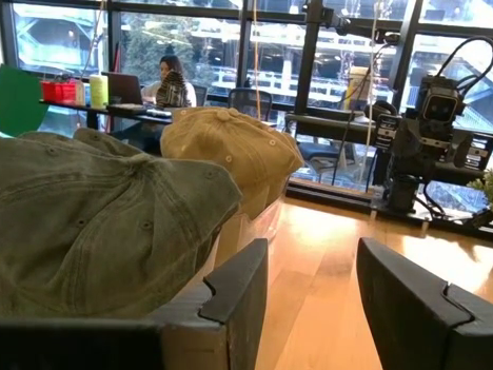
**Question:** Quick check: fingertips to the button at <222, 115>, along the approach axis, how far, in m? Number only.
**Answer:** 0.369

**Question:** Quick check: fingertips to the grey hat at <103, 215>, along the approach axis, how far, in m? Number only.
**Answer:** 0.121

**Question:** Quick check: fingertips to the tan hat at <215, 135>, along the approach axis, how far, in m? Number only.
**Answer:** 0.337

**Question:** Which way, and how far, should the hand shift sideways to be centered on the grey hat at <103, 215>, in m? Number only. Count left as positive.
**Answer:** +0.130

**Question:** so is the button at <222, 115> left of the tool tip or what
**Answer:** Yes.

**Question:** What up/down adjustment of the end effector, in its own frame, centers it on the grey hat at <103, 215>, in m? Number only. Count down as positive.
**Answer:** +0.041

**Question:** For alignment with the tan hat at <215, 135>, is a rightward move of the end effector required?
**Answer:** No.

